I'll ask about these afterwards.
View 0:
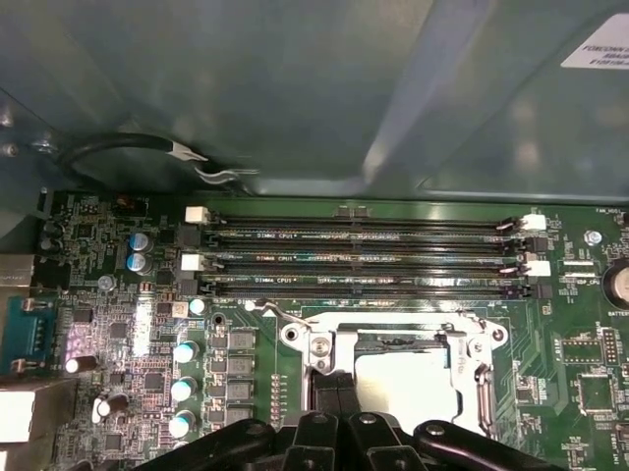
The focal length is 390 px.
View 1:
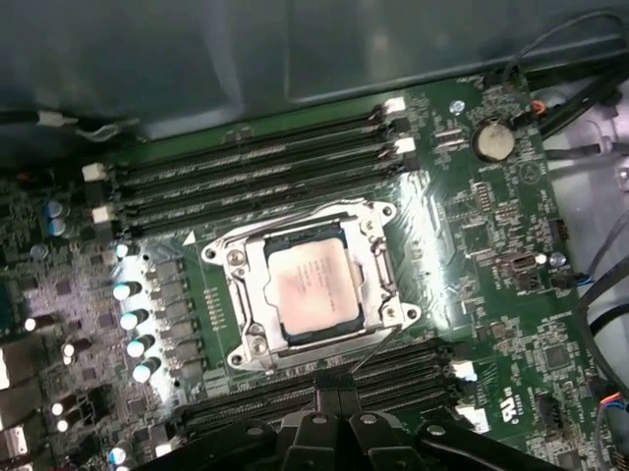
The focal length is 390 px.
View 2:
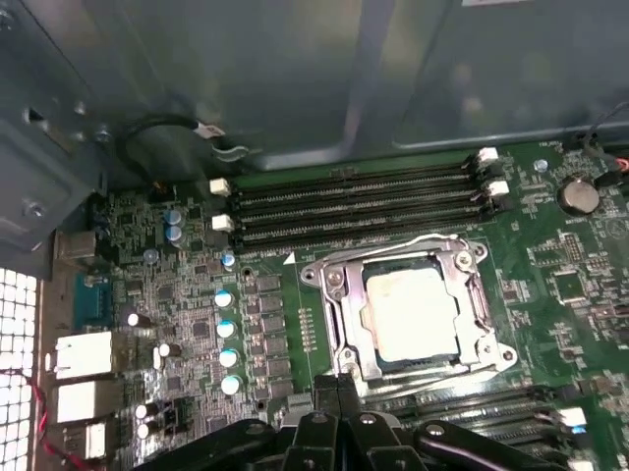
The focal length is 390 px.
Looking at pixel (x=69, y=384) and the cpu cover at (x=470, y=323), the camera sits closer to pixel (x=69, y=384).
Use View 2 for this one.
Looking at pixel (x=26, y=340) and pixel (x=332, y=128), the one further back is pixel (x=332, y=128).
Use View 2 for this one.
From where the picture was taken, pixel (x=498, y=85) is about 18.1 centimetres away.
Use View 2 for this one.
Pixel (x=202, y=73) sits 15.1 centimetres from the camera.
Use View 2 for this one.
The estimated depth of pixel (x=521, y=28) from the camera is 14.7 centimetres.
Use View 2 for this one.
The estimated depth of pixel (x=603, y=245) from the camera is 21.8 centimetres.
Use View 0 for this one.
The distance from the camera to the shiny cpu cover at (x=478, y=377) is 16.8 centimetres.
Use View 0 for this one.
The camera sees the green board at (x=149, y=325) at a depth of 16.9 centimetres.
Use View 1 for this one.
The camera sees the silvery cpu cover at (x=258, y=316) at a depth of 19.5 centimetres.
